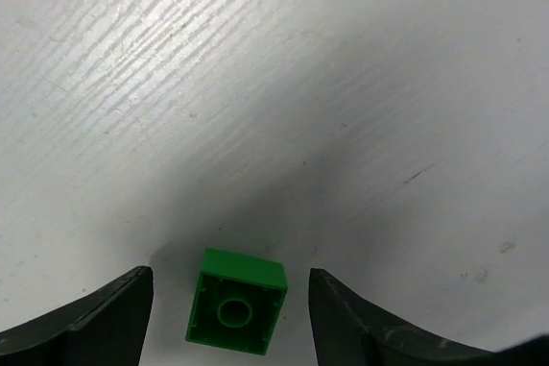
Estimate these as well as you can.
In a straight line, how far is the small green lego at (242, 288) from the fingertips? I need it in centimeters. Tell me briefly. The distance separating the small green lego at (242, 288) from the fingertips is 1.2 centimeters.
